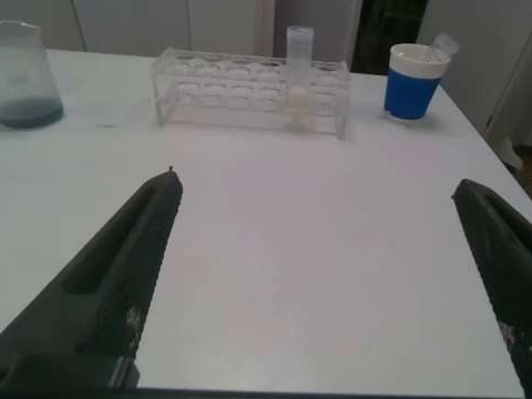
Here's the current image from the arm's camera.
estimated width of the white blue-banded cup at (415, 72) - 6 cm
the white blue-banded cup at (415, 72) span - 10 cm
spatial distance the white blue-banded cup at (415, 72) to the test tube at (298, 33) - 16 cm
